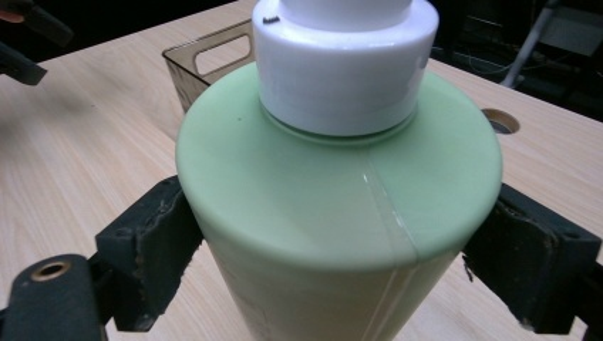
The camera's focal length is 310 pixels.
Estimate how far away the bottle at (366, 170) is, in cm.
6.7
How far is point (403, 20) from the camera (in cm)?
5.3
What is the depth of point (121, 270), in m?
0.064
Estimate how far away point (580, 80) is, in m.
0.943
